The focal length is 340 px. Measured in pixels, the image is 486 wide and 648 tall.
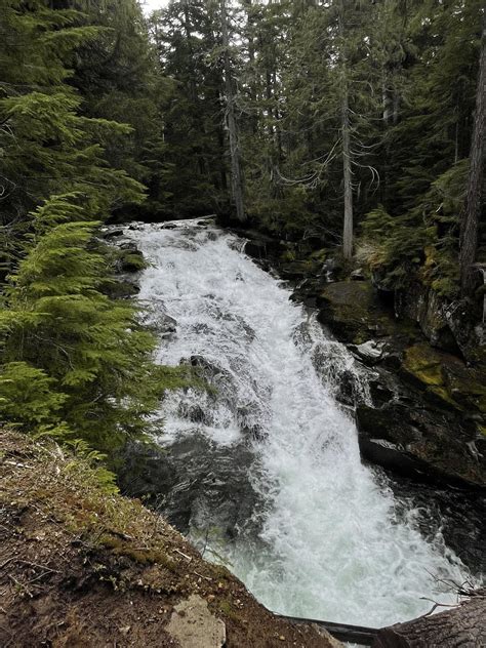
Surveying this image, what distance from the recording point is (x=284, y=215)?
19.4 meters

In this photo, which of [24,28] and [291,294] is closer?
[24,28]

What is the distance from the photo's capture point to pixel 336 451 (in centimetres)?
785

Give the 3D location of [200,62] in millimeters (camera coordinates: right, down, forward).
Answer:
(-2731, -16812, 22031)

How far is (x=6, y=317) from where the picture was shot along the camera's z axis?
9.84 ft

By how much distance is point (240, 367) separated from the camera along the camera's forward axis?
32.1 feet

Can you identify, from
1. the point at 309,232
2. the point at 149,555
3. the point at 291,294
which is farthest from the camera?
the point at 309,232

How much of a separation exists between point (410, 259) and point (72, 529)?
10974 millimetres

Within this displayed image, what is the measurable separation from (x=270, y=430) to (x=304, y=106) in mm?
14235

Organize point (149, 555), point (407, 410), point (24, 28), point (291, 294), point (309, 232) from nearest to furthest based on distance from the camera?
point (149, 555) < point (24, 28) < point (407, 410) < point (291, 294) < point (309, 232)

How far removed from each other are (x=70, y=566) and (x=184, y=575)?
0.73 metres

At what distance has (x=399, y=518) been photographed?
630cm

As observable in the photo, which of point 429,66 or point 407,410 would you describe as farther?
point 429,66

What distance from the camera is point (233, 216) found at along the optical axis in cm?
2100

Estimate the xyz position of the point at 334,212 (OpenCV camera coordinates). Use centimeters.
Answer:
(506, -613, 1892)

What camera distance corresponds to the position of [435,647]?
7.13 feet

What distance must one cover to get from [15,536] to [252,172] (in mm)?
25562

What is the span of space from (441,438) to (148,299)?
9.45 meters

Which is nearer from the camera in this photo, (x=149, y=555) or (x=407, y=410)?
(x=149, y=555)

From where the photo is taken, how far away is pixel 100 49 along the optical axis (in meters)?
10.1

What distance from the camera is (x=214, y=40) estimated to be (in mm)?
20438

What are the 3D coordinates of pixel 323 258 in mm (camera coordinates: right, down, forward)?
(3920, -3171, 16719)

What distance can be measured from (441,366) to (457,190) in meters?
4.99
